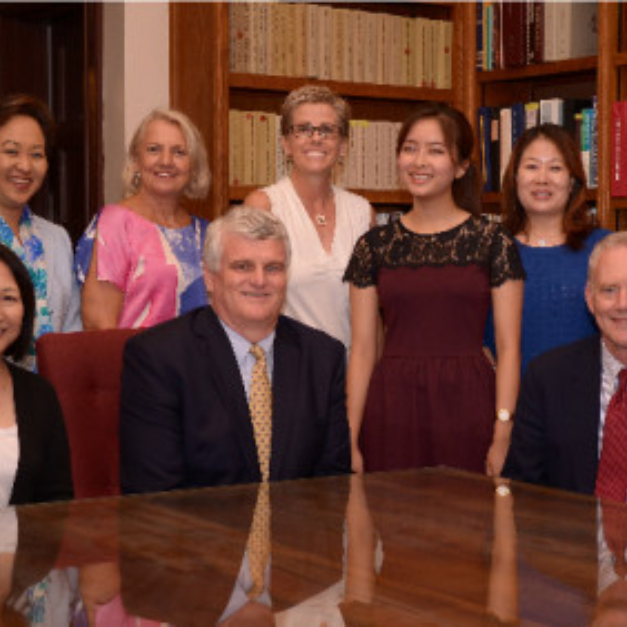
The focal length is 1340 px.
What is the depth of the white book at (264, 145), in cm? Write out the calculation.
Edge pixels: (263, 112), (267, 184)
Real size: about 27.4 cm
Size in the image = sqrt((267 - 263)^2 + (184 - 112)^2) = 72 px
Distance = focal length * real size / size in the image = 1340 * 27.4 / 72 = 509.9 cm
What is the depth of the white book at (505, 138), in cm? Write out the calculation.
Edge pixels: (505, 107), (504, 174)
Real size: about 26.5 cm
Size in the image = sqrt((505 - 504)^2 + (174 - 107)^2) = 67 px
Distance = focal length * real size / size in the image = 1340 * 26.5 / 67 = 530.0 cm
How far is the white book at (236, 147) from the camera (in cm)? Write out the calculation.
Edge pixels: (234, 109), (238, 184)
Real size: about 28.1 cm
Size in the image = sqrt((238 - 234)^2 + (184 - 109)^2) = 75 px
Distance = focal length * real size / size in the image = 1340 * 28.1 / 75 = 502.1 cm
